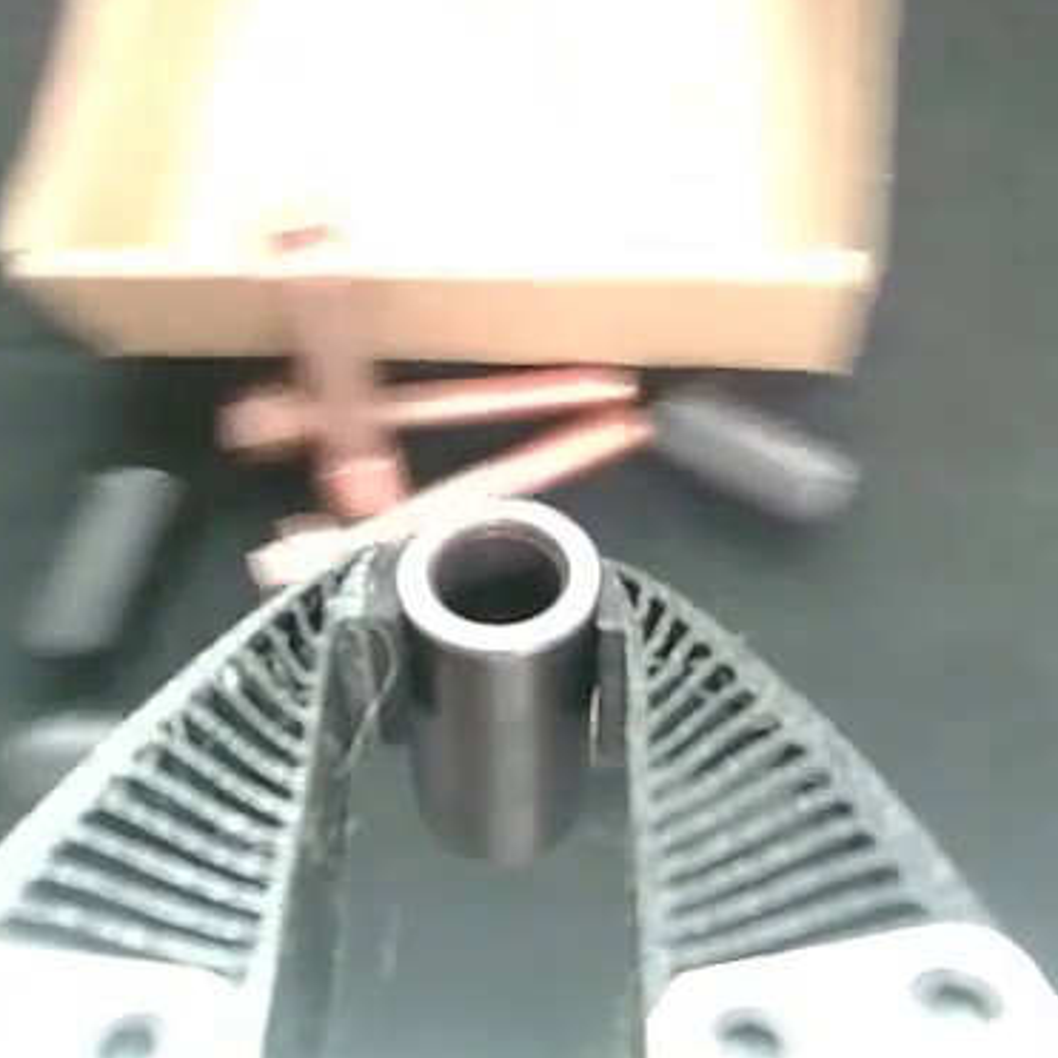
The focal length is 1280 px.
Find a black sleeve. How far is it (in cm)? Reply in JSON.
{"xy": [500, 702], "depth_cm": 12.1}
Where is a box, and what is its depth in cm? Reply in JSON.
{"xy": [446, 303], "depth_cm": 23.9}
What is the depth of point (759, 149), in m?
0.278
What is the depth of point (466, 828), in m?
0.135
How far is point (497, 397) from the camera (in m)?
0.257
